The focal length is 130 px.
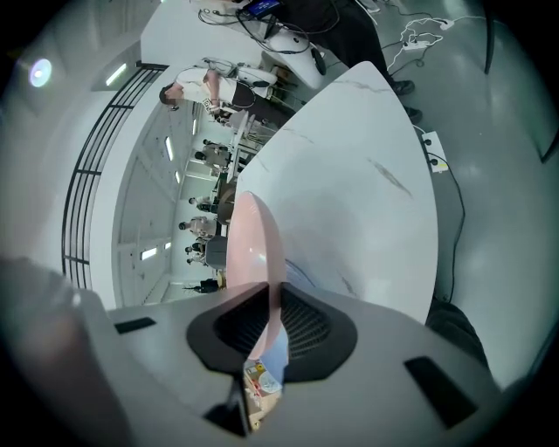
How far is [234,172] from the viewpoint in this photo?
2371 mm

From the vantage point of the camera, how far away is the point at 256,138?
96.60 inches

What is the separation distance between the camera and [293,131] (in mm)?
291

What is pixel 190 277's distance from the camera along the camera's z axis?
4.507 meters

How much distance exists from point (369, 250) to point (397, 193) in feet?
0.231

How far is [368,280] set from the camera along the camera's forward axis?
0.128 m

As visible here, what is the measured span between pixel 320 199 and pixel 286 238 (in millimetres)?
108

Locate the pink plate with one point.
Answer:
[254, 254]

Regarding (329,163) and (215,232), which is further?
(215,232)

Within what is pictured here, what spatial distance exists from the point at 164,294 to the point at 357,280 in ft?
20.548

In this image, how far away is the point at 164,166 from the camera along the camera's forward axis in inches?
140.27

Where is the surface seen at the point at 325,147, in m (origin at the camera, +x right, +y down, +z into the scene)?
(0.081, -0.129, 0.206)

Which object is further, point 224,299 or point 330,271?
point 330,271

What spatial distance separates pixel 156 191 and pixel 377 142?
5.328 meters

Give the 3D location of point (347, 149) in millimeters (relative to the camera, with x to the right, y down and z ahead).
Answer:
(101, -106, 169)

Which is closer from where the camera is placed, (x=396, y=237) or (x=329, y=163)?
(x=396, y=237)

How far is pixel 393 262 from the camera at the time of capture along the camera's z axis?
10.9 centimetres

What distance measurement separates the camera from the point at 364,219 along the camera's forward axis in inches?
5.65
